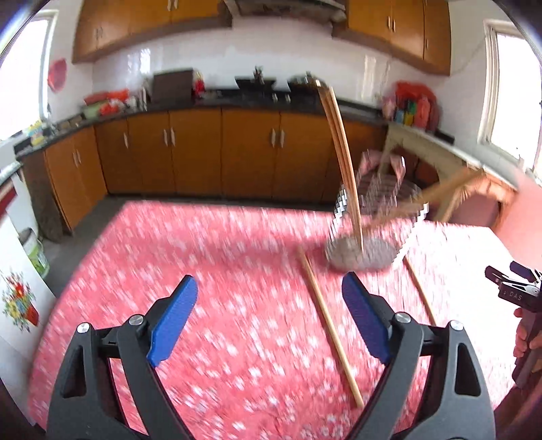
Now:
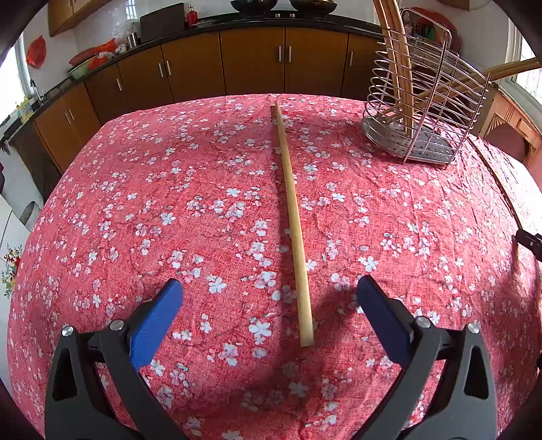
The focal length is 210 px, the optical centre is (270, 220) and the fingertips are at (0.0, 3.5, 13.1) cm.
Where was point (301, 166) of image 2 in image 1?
[279, 283]
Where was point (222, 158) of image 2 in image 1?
[230, 272]
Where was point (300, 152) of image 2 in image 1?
[280, 271]
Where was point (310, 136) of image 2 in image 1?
[288, 258]
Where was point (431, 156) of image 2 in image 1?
[374, 263]
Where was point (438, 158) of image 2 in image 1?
[380, 263]
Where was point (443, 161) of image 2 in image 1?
[385, 264]
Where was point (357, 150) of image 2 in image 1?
[318, 267]
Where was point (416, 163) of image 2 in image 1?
[360, 271]
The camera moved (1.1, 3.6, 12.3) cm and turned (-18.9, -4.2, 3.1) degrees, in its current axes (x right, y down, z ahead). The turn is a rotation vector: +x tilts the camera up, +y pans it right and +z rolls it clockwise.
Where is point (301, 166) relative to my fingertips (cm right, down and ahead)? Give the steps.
In image 1: (279, 283)
Lens distortion: too large to triangulate
Estimated depth ~ 17.4 cm
Right of the camera = (x - centre x) * depth / focal length = (301 - 270) * 17.4 / 210 = 2.6 cm
Down from the camera = (y - centre y) * depth / focal length = (166 - 220) * 17.4 / 210 = -4.5 cm
From the fingertips = (right, down, depth) - fingertips = (2.6, -4.5, 17.4) - (0.0, 3.5, 13.1) = (2.6, -8.0, 4.3) cm
Would the fingertips close on that exact spot? no
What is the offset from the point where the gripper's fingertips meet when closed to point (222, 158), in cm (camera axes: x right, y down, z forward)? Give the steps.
In image 1: (230, 272)
Lens distortion: too large to triangulate
Estimated depth ~ 18.3 cm
Right of the camera ~ -4.4 cm
Down from the camera ~ -5.6 cm
From the fingertips = (right, down, depth) - fingertips = (-4.4, -5.6, 18.3) - (0.0, 3.5, 13.1) = (-4.4, -9.1, 5.2) cm
Would the fingertips close on that exact spot? no
